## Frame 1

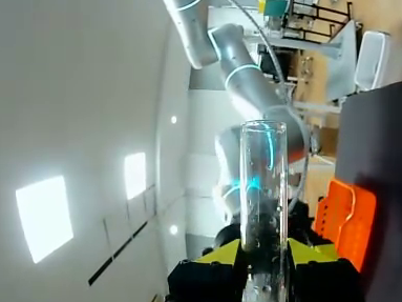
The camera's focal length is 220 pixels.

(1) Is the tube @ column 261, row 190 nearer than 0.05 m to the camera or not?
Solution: No
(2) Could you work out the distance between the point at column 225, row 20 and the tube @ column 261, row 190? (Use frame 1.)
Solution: 6.15 m
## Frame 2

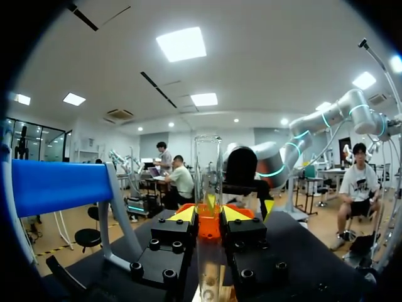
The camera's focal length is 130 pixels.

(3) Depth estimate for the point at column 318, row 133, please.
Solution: 4.38 m
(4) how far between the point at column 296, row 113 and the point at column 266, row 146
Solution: 4.33 m
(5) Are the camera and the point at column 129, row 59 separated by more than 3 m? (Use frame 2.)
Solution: No
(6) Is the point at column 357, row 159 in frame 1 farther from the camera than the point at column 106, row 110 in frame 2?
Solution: No
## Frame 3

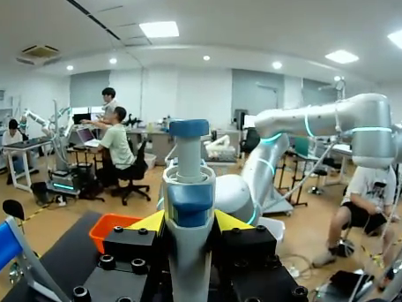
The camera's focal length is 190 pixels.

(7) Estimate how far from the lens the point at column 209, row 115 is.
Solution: 5.29 m
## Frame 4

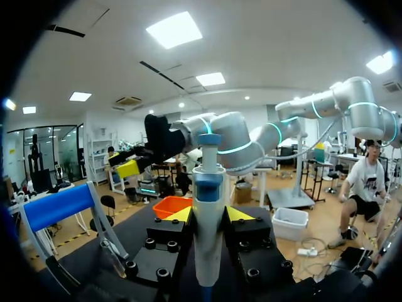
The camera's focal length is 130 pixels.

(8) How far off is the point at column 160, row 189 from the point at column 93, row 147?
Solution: 3.09 m
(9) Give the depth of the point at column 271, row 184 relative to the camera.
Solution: 3.07 m
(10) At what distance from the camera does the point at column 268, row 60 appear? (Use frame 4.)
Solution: 1.84 m
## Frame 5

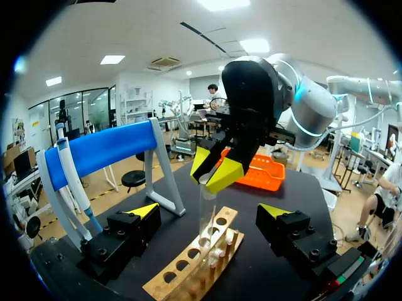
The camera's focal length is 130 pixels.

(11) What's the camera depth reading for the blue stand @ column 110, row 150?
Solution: 0.21 m
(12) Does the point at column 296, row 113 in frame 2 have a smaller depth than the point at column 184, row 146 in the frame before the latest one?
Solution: No
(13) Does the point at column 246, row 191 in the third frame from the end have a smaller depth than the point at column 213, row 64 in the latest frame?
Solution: Yes
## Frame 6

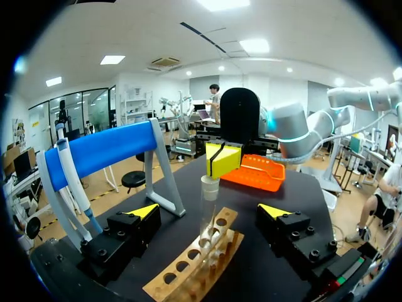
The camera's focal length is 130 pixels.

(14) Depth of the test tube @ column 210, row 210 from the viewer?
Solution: 0.16 m
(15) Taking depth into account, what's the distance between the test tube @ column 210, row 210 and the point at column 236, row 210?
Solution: 0.27 m
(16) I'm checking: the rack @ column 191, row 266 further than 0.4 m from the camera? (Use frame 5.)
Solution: No
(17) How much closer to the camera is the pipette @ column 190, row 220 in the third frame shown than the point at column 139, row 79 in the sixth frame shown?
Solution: 3.74 m
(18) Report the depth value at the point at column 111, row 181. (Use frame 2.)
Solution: 0.20 m
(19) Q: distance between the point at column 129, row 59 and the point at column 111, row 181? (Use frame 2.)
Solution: 2.20 m
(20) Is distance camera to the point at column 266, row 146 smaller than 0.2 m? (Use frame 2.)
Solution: No
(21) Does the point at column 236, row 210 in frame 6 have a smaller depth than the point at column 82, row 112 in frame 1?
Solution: Yes
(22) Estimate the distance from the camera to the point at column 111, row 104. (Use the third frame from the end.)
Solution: 3.25 m
